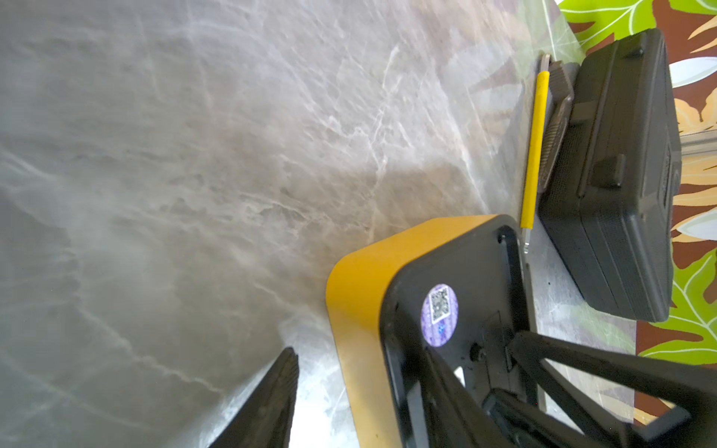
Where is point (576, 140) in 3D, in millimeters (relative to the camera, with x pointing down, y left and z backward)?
(-73, -210, -239)

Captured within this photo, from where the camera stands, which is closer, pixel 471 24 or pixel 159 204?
pixel 159 204

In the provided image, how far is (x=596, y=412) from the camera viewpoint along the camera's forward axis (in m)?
0.123

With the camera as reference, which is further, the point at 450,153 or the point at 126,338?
the point at 450,153

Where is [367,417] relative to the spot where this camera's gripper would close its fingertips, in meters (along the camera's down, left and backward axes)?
(0.026, -0.004, -0.010)

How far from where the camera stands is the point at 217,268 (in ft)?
0.298

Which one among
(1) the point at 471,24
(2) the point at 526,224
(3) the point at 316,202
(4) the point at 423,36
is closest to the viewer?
(3) the point at 316,202

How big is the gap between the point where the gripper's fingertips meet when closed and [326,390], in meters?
0.032

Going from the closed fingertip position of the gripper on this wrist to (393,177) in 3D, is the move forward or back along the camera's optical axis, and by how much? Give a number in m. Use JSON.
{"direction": "forward", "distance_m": 0.042}

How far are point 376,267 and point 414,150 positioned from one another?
8.1 centimetres

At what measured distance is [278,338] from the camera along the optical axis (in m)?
0.103

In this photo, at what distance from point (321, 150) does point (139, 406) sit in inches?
4.14

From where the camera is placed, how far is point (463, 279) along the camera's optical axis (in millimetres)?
110

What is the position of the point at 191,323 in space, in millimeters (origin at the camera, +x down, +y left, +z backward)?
(33, 57, -86)

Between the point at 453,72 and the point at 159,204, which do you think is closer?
the point at 159,204

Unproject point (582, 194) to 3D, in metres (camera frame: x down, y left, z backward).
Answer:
(-0.021, -0.186, -0.207)

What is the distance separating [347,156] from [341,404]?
0.110 m

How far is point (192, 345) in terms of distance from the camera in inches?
3.40

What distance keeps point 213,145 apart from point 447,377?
107 mm

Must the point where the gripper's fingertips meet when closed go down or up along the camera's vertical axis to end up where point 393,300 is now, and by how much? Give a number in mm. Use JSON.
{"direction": "up", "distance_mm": 26}

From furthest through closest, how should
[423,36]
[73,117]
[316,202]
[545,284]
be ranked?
[545,284] → [423,36] → [316,202] → [73,117]

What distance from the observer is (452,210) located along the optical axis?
0.166 meters

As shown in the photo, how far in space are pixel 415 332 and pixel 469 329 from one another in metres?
0.037

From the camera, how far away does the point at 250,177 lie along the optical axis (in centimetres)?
9.7

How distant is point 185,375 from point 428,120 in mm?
162

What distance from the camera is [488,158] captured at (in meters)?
0.190

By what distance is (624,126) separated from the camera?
0.217 m
